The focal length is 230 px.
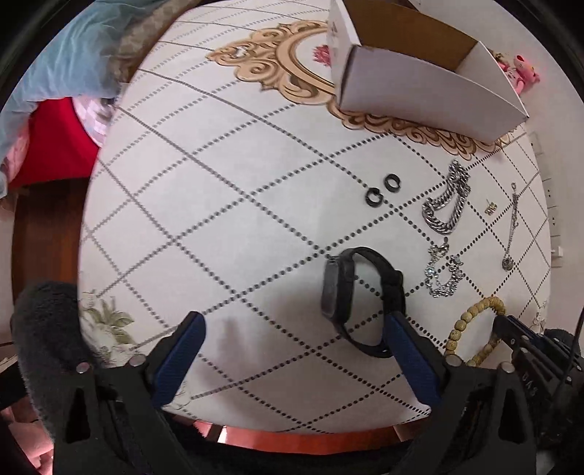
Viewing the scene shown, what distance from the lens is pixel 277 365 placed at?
0.463 ft

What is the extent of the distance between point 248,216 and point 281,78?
0.440ft

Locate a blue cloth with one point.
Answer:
(62, 58)

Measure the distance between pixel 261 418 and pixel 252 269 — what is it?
0.389 feet

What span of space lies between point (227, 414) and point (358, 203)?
0.625 ft

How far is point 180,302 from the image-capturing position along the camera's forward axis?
14.5 cm

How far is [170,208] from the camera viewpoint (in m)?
0.15

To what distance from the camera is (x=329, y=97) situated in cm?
15.8

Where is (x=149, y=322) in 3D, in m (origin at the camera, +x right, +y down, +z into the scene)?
(-0.114, 0.058, 0.143)

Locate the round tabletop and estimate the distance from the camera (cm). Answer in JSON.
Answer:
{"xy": [219, 204], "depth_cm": 15.0}

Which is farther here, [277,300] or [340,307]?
[277,300]

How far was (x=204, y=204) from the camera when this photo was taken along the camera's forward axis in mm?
150

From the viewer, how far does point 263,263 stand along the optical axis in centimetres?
14.7

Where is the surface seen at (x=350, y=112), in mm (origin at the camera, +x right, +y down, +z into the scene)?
(47, -113, 157)

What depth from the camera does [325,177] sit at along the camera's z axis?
15.2 centimetres

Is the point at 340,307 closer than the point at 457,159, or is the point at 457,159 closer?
the point at 340,307

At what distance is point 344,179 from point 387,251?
0.06 m

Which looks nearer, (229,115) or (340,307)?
(340,307)

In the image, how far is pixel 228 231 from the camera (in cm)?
14.9
